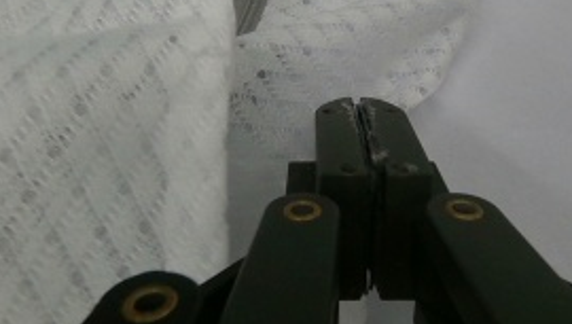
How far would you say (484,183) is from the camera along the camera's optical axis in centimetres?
10.4

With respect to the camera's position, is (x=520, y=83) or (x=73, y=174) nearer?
(x=520, y=83)

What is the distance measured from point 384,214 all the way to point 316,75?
0.232 feet

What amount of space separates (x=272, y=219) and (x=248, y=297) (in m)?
0.02

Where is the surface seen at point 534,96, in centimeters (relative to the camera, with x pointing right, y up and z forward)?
(6.3, 1.6, 11.0)

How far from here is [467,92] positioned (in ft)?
0.37

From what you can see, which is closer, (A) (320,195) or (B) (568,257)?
(A) (320,195)

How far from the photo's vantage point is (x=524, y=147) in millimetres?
107

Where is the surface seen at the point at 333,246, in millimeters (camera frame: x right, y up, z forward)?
(7, -12, 67)

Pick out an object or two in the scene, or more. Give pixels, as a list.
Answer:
- cloth (41, 83)

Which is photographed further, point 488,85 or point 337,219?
point 488,85

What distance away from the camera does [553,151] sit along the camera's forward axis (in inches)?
4.13

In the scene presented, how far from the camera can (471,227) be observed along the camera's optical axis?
0.07 metres

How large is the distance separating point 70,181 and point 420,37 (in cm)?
11.0

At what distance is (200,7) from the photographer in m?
0.15

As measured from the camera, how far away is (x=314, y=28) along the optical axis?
0.14m

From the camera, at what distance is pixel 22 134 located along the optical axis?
15.1 centimetres
